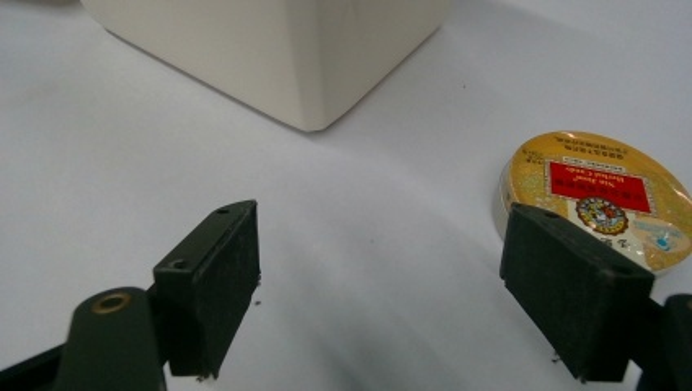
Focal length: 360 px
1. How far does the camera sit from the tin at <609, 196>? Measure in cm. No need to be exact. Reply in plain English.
In this image, the depth of the tin at <609, 196> is roughly 14 centimetres.
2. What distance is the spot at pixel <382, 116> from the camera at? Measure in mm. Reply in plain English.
Measured from the camera, the spot at pixel <382, 116> is 202 millimetres away.
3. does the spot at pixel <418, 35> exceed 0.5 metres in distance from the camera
no
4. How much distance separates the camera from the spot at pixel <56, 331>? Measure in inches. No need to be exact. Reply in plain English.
Looking through the camera, the spot at pixel <56, 331> is about 5 inches away.
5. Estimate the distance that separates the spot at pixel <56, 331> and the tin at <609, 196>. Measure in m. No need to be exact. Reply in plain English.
A straight line from the spot at pixel <56, 331> to the tin at <609, 196> would be 0.22 metres long.
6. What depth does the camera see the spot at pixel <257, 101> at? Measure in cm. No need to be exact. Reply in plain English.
The spot at pixel <257, 101> has a depth from the camera of 19 centimetres.
